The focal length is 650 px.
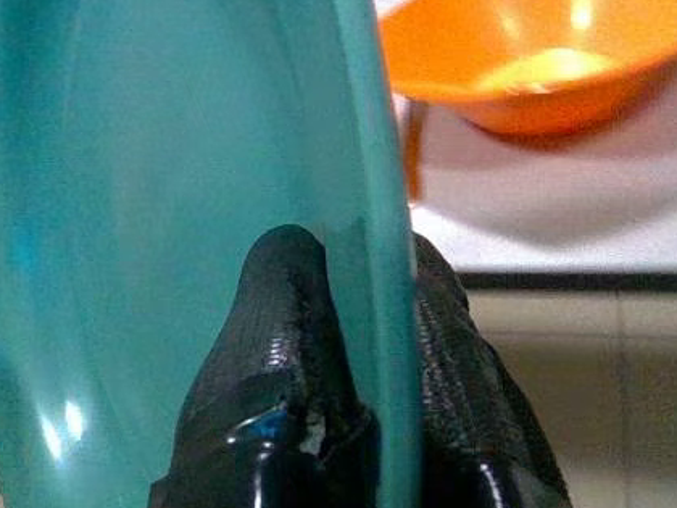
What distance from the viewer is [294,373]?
64 millimetres

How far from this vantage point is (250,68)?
0.101 meters

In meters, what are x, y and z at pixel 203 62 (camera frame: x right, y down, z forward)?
(-0.024, -0.034, 0.113)

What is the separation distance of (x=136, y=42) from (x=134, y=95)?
0.012 metres

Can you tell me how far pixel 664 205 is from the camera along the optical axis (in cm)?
27.4

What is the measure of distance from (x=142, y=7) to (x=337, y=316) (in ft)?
0.288

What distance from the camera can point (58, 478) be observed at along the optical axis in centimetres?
18.8

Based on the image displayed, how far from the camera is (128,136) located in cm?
14.8

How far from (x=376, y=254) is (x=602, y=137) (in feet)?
0.960

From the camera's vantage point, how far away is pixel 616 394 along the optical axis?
950 millimetres

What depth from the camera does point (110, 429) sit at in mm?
186

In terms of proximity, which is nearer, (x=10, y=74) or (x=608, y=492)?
(x=10, y=74)

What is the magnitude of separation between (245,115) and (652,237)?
212mm

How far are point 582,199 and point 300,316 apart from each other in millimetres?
252

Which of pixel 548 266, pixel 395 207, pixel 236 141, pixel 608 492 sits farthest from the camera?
pixel 608 492

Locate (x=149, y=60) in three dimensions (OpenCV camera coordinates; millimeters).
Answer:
(-40, -41, 131)

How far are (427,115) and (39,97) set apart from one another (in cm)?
25.4

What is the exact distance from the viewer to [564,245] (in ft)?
0.912

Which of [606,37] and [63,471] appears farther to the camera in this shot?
[606,37]

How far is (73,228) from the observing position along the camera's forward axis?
0.604 feet

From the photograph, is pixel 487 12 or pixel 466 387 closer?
pixel 466 387

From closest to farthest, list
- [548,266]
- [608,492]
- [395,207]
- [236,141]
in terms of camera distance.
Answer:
[395,207], [236,141], [548,266], [608,492]

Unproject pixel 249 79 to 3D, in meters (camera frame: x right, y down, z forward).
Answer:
(-0.015, -0.028, 0.102)
